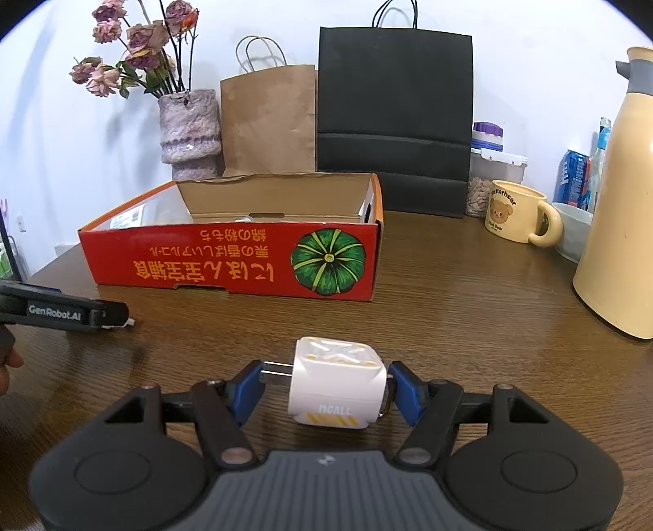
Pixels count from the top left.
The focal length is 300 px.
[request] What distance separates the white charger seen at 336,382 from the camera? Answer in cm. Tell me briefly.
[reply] It's 11.7 cm away.
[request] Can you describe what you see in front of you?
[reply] A white plug-in charger is held between the blue-tipped fingers of my black gripper, above a dark wooden table. Behind it are an open red cardboard box, a vase of flowers, brown and black paper bags, a mug and a tall pale-orange jug. Part of another gripper labelled GenRobot.AI and someone's fingertips show at the left edge.
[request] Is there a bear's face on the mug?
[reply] Yes, the mug has a bear's face on it.
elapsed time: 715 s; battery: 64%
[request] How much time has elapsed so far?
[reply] 715 seconds
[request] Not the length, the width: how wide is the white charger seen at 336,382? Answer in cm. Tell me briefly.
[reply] Close to 5.1 cm.
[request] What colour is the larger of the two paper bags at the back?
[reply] The larger paper bag is black.
